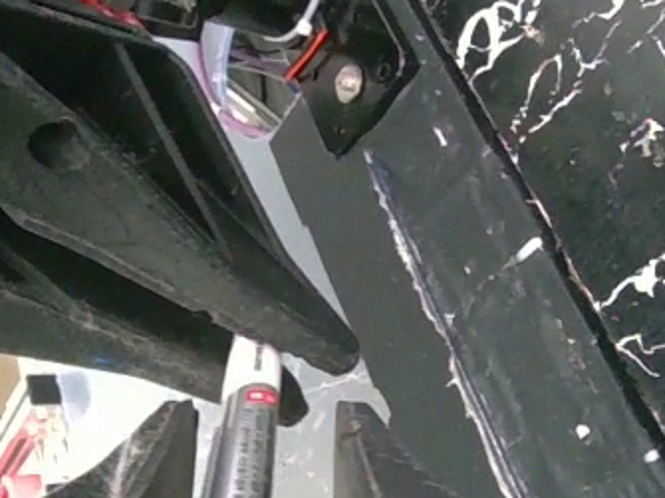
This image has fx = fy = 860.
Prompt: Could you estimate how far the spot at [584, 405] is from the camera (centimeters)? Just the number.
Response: 32.9

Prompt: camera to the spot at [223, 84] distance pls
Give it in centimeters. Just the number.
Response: 52.5

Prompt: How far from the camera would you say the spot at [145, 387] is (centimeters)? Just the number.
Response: 62.5

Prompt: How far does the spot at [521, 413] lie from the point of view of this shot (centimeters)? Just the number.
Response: 35.2

